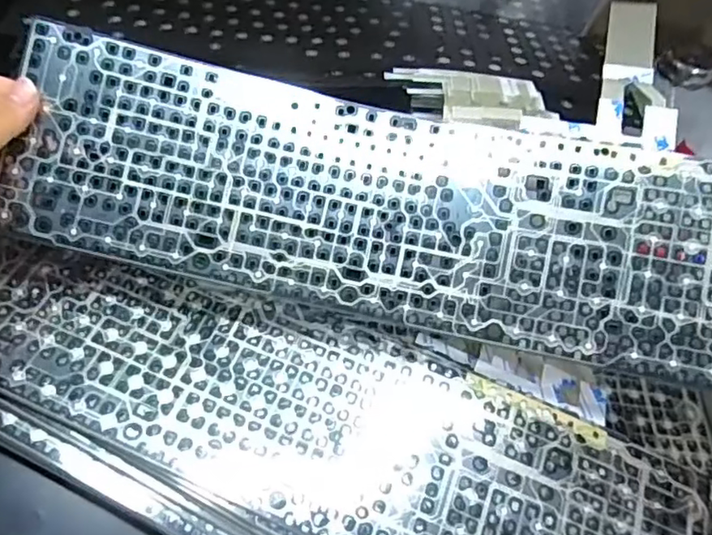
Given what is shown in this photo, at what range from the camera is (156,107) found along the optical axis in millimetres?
334

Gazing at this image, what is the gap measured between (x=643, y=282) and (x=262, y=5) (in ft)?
1.185

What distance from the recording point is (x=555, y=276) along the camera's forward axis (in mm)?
325

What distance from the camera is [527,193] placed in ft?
1.093

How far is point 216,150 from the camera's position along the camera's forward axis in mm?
337

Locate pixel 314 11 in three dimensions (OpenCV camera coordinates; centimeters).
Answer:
(-3.4, -20.9, 48.0)

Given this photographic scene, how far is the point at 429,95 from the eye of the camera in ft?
1.348

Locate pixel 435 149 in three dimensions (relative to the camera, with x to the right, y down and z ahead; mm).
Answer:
(46, -68, 343)

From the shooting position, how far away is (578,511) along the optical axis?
319mm

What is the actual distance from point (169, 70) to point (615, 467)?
13.46 inches

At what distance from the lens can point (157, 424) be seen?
312 mm

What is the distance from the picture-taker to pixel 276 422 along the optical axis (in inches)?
12.74

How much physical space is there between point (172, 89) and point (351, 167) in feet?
0.369

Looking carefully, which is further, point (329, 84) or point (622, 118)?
point (329, 84)

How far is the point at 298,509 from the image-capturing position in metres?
0.301

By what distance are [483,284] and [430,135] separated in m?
0.092

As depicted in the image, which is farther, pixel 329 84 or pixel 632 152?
pixel 329 84

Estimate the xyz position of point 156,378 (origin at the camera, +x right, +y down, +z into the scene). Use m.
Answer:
(-0.114, 0.063, 0.327)

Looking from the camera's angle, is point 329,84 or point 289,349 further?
point 329,84

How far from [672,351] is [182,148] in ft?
0.952

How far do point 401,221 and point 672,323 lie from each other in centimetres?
15.3
